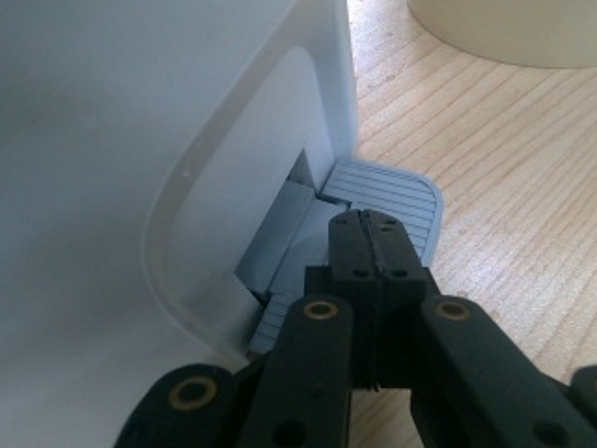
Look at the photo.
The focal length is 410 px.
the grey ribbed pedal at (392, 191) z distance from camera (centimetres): 13
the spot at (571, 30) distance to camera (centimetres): 14
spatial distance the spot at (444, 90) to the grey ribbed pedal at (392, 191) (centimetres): 6
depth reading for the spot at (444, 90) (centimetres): 16
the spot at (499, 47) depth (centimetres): 16
